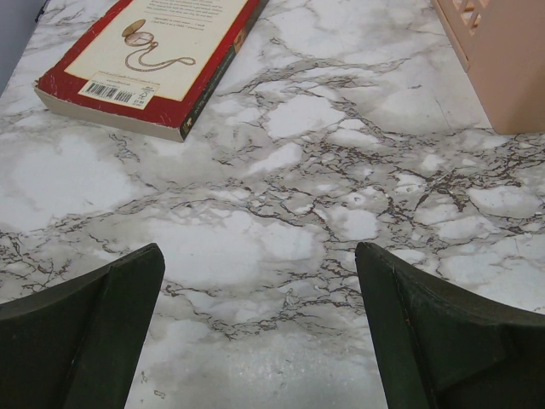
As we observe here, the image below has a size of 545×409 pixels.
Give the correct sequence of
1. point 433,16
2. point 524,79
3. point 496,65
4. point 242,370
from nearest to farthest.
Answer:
point 242,370 < point 524,79 < point 496,65 < point 433,16

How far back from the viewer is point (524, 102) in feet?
0.66

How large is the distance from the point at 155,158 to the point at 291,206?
0.358 feet

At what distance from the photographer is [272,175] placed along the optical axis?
22.8cm

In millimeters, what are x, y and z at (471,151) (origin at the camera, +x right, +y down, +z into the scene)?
(132, -39, 223)

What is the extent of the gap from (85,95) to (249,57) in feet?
0.45

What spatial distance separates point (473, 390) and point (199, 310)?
0.15m

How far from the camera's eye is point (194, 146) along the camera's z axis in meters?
0.25

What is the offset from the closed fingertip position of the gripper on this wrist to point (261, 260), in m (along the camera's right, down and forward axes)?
(-0.002, 0.012, 0.050)

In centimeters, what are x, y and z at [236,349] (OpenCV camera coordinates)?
(-2.1, 7.5, 17.6)

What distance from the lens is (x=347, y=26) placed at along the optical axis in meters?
0.30

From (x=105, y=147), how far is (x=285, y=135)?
0.14 m

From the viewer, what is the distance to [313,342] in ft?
0.57

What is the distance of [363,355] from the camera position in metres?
0.17

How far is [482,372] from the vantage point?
61 millimetres

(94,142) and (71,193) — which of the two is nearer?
(71,193)

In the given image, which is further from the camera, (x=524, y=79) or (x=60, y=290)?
(x=524, y=79)

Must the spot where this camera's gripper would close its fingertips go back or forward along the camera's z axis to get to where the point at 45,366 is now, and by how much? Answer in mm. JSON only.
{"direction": "back", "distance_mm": 77}

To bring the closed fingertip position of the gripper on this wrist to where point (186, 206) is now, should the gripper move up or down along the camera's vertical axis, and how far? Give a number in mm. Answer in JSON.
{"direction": "up", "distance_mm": 20}

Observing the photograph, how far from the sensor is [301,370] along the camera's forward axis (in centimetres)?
16.9

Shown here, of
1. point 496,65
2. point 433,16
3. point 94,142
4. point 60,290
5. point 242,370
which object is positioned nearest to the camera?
point 60,290

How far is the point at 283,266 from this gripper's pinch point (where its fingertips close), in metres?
0.05

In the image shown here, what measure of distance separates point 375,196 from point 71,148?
0.23 meters

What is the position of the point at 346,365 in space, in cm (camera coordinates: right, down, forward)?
(3.6, 7.9, 16.8)

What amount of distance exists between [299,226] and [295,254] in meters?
0.02

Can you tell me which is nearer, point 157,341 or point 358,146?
point 157,341

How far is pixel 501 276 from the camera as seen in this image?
18.2 cm
